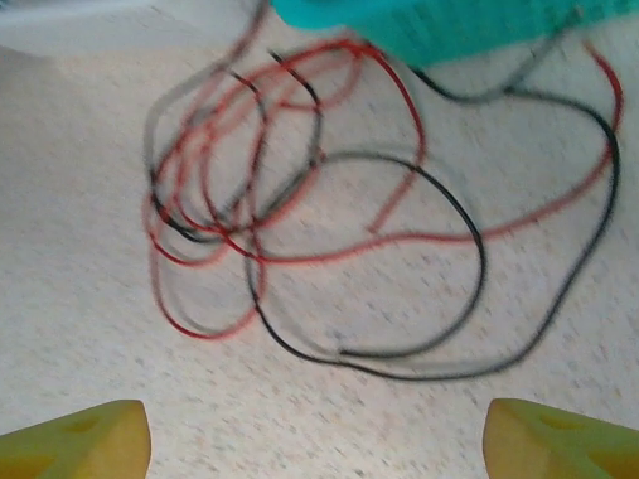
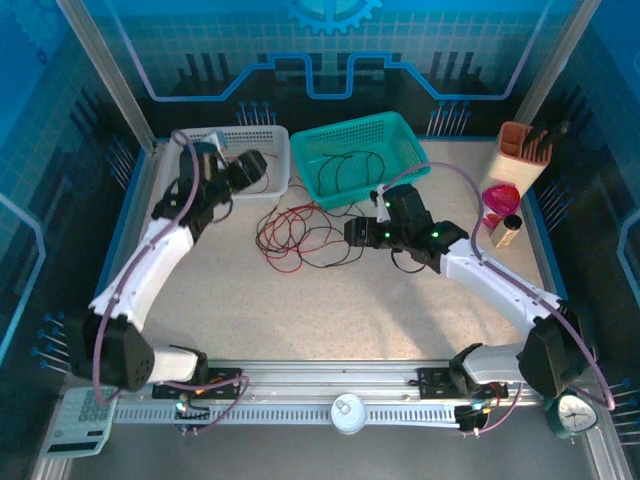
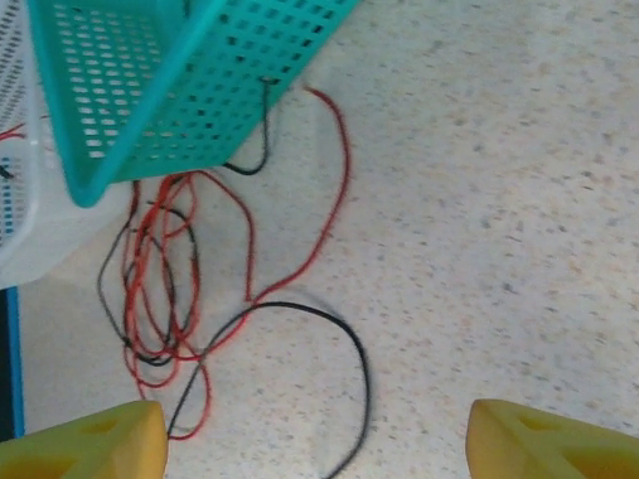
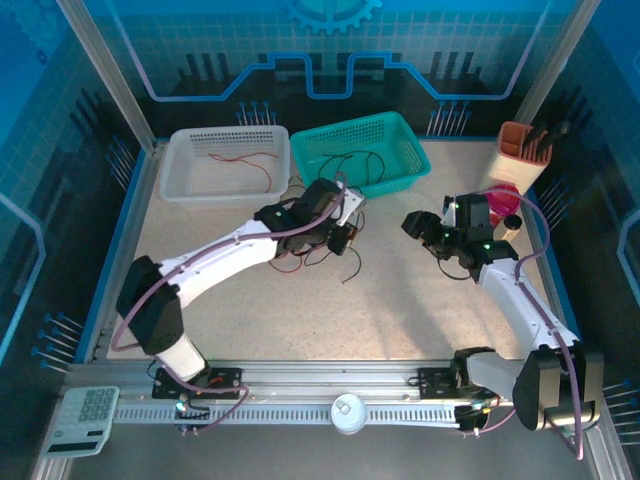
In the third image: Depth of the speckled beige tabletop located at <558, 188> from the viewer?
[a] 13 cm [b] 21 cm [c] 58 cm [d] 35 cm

[b] 21 cm

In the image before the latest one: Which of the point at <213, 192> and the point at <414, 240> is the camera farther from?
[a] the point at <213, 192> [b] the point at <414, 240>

[a] the point at <213, 192>

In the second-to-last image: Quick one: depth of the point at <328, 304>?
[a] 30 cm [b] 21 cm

[a] 30 cm

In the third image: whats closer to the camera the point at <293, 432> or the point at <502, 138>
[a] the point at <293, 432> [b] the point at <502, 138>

[b] the point at <502, 138>

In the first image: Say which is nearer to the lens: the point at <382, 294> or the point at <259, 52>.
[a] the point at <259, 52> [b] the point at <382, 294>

[b] the point at <382, 294>

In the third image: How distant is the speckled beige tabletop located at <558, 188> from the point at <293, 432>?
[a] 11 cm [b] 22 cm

[b] 22 cm

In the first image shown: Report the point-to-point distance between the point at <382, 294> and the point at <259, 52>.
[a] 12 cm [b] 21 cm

[b] 21 cm

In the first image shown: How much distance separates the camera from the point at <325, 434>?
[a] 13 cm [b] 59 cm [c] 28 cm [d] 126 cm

[c] 28 cm

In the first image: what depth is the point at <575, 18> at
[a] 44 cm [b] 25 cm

[b] 25 cm

